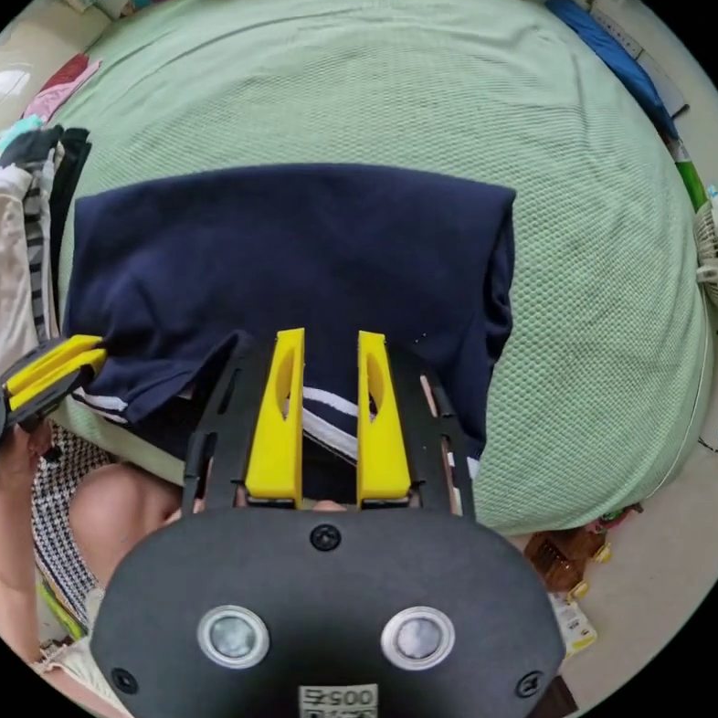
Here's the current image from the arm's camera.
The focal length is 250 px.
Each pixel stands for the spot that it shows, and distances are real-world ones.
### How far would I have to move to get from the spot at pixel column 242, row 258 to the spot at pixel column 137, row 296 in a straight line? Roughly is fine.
Around 12 cm.

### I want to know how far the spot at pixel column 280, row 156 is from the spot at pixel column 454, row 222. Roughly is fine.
It comes to 17 cm.

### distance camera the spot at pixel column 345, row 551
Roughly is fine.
I'd estimate 4 cm.

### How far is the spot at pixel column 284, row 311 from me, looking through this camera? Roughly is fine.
The depth is 19 cm.

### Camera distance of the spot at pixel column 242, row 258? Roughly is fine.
Approximately 19 cm.

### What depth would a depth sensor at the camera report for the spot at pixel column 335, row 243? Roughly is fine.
Around 18 cm.

